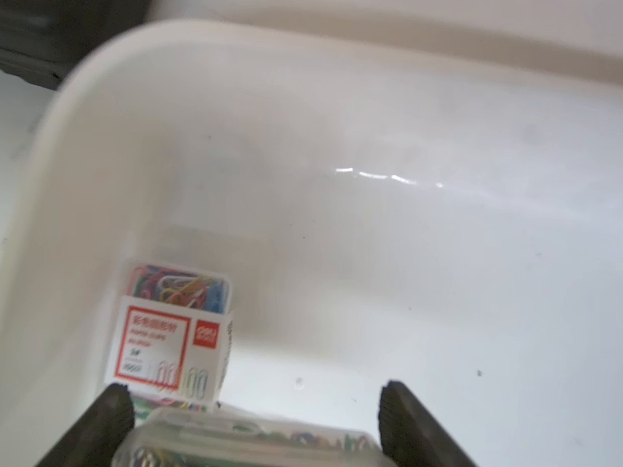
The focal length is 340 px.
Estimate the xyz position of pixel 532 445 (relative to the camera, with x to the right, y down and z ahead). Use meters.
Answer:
(0.101, 0.092, 0.186)

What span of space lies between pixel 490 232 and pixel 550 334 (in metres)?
0.05

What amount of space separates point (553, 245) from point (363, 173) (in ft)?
0.32

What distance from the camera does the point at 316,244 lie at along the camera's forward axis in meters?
0.18

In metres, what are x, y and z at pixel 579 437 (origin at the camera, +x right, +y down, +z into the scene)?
(0.122, 0.088, 0.189)

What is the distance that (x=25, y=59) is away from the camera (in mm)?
132

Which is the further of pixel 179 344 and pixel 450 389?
pixel 450 389

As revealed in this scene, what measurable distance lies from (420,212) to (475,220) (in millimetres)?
26

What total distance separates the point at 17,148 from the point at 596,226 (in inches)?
11.79

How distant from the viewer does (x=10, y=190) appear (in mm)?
159

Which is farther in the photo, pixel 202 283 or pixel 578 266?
pixel 578 266

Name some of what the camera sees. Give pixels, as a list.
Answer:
- storage box (65, 126)

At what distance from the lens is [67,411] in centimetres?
15.3

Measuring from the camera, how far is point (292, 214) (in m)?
0.17

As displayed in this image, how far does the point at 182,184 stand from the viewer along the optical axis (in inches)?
6.72

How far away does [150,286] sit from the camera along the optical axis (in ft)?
0.49

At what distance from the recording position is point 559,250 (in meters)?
0.19
